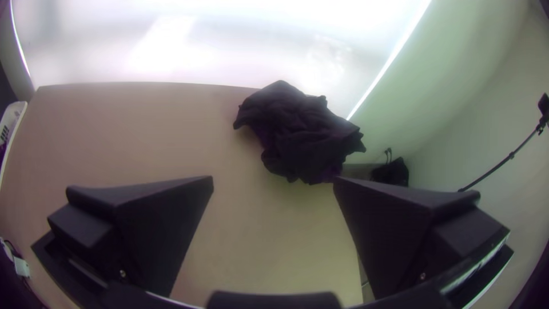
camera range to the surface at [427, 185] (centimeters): 124.5
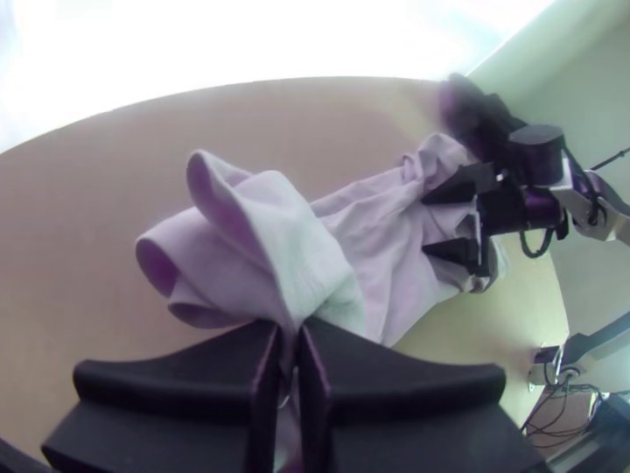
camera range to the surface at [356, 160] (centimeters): 41.0
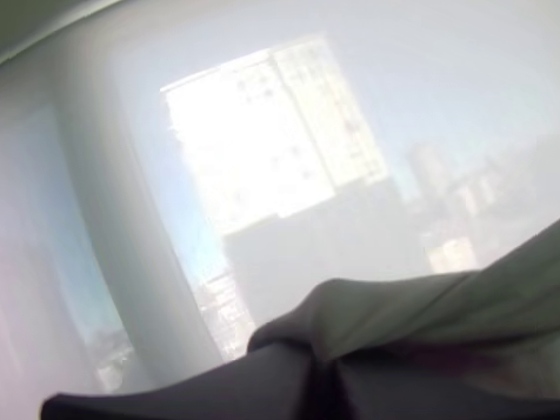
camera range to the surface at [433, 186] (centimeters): 71.0
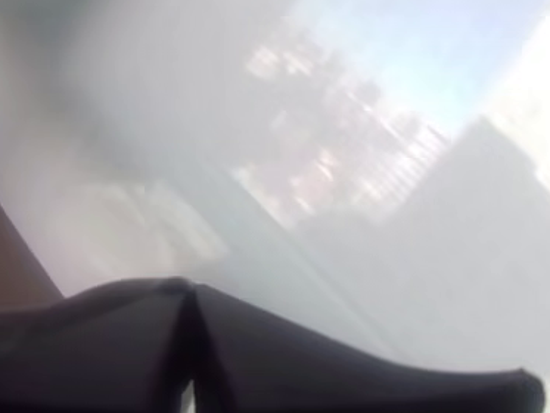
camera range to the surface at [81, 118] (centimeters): 73.3
